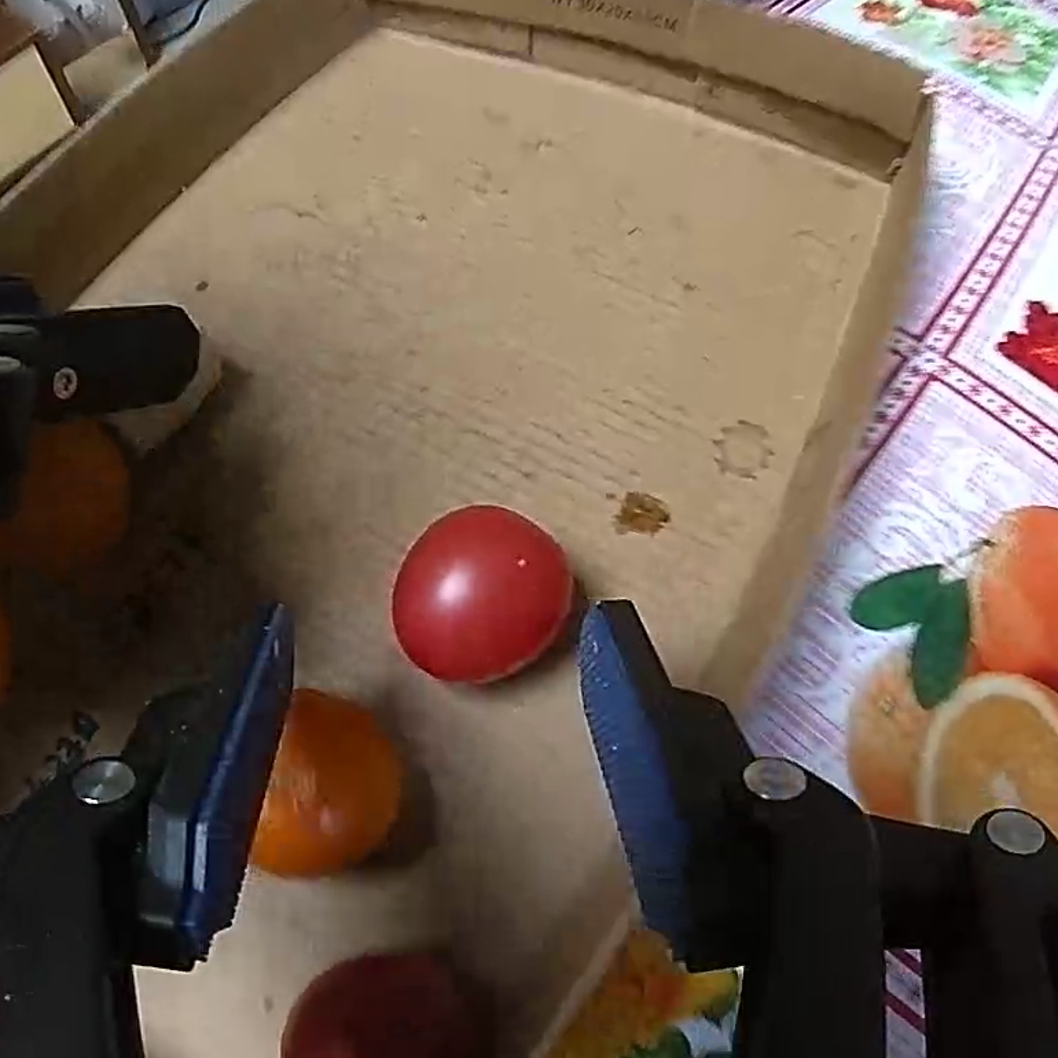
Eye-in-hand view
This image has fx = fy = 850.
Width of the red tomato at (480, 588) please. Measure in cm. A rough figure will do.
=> Best guess: 3 centimetres.
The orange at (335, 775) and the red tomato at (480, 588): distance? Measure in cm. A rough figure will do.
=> Looks like 4 centimetres.
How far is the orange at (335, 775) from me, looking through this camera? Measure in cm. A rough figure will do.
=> I'd say 12 centimetres.
